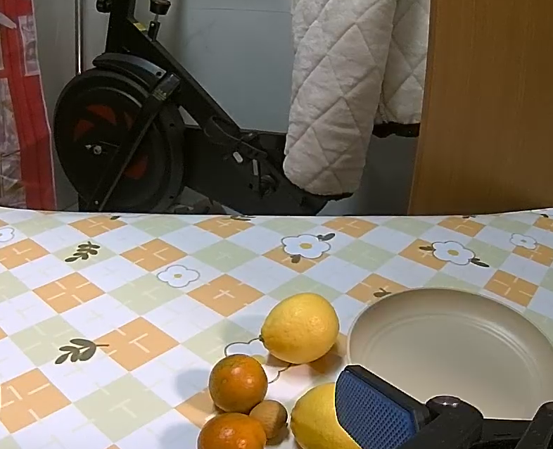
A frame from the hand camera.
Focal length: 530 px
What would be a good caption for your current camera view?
Citrus fruit and an empty plate wait on a cheerful floral tablecloth.
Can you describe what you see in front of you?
I see a table with a checked, flowered tablecloth holding some yellow and orange fruit, a small brown object and a cream plate, with an exercise bike and a quilted garment in the background.
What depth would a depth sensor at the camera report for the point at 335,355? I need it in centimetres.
about 43.9 cm
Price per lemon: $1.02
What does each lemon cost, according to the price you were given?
Each lemon costs $1.02.
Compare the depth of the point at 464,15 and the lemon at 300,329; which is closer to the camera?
the lemon at 300,329
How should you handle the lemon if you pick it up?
Grip it gently but securely around its middle so it doesn't roll away or get squashed.
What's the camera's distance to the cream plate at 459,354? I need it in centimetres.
about 43.9 cm
